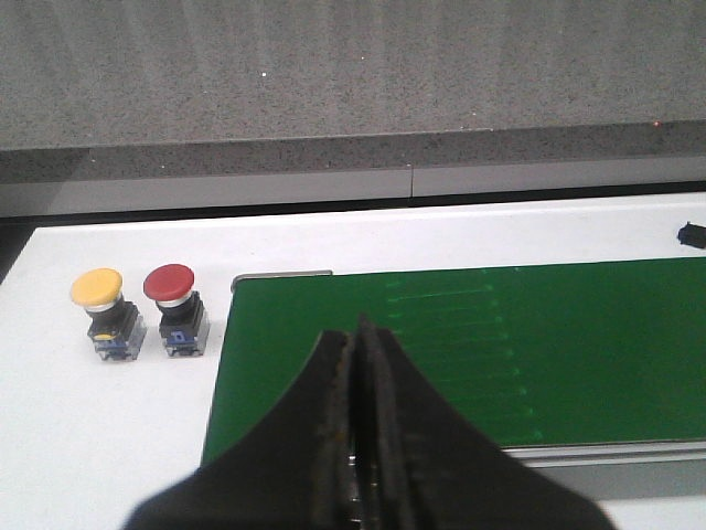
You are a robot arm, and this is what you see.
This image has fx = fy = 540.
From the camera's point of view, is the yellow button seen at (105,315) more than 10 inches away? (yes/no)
yes
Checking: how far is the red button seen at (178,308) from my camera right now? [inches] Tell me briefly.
16.7 inches, roughly.
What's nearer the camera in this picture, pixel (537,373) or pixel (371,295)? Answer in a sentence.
I'd say pixel (537,373).
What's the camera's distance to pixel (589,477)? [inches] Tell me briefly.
Estimated at 13.2 inches.
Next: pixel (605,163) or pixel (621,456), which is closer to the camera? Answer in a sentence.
The nearer one is pixel (621,456).
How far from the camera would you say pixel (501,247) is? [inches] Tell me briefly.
Estimated at 21.6 inches.
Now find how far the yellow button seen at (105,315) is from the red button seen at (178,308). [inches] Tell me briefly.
approx 2.3 inches
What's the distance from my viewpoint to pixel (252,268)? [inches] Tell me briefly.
21.2 inches or so.
